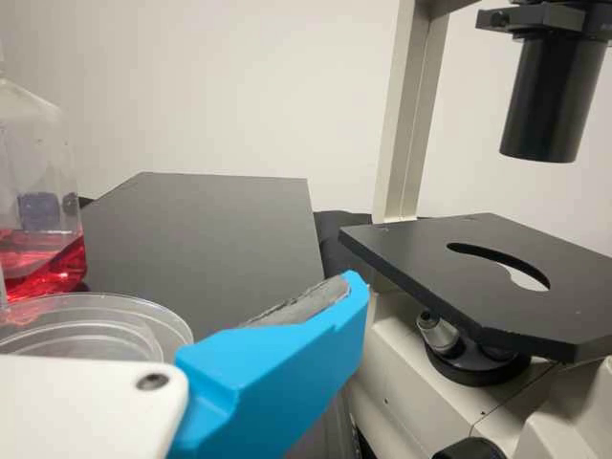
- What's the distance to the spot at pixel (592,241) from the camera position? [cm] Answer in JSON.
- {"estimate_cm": 121.2}
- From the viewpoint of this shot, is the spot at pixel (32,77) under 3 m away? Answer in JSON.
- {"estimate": true}
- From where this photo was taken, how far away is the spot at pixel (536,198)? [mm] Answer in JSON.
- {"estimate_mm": 1191}
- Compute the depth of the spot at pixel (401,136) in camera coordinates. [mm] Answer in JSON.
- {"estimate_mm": 395}
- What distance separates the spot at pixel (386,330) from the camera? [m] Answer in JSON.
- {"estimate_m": 0.378}
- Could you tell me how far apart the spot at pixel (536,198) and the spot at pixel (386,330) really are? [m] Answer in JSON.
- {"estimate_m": 1.013}
